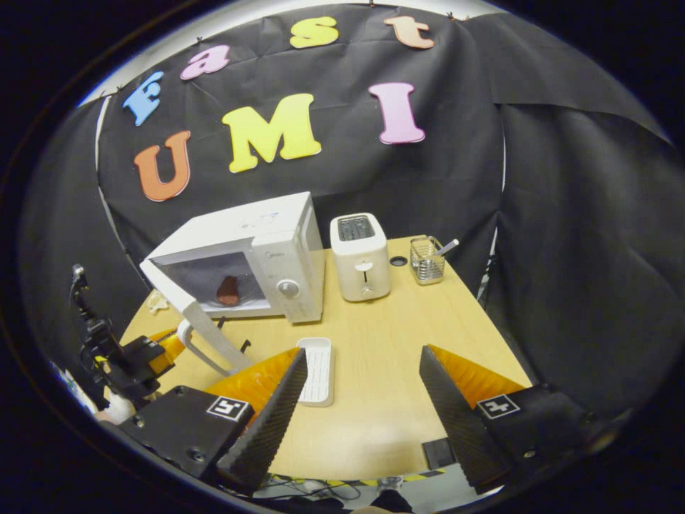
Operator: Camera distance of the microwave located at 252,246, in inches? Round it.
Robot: About 16 in.
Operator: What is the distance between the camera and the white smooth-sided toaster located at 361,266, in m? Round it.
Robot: About 0.51 m.
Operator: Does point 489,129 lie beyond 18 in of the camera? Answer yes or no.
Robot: Yes.
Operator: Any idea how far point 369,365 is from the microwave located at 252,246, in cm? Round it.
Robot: About 34 cm.
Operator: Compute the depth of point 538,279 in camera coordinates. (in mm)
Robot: About 618 mm.
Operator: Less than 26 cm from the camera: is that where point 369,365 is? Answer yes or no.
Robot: No.
